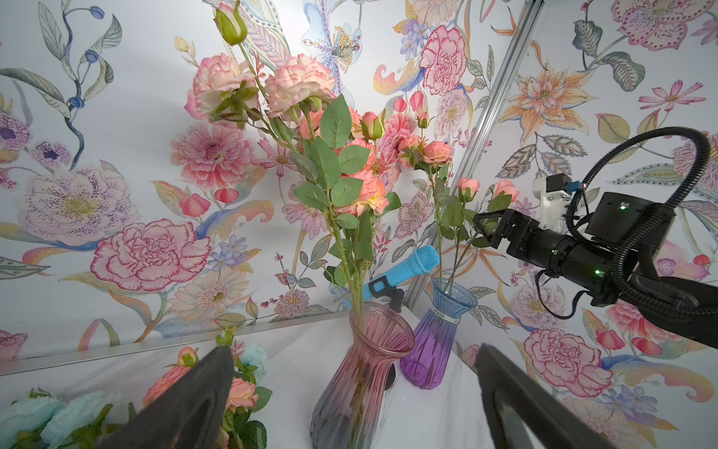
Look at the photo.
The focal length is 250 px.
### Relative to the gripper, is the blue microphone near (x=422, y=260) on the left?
nope

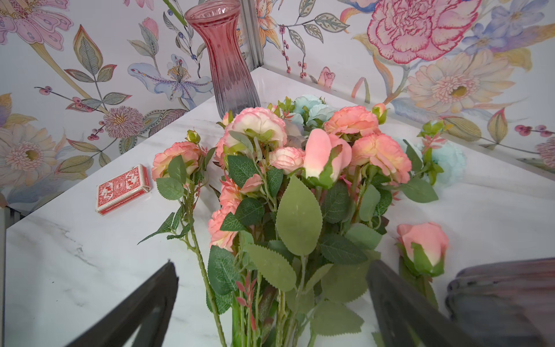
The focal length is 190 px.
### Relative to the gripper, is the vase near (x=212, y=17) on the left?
yep

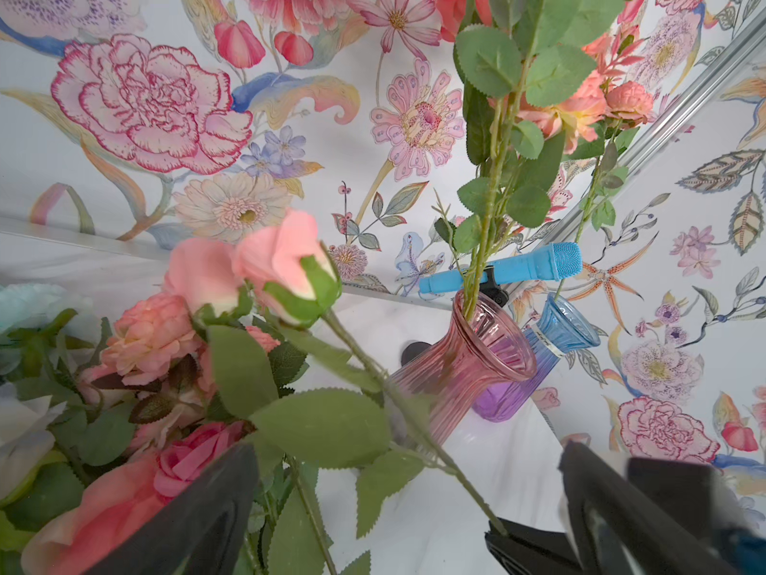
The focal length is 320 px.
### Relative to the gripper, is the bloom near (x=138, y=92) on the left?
yep

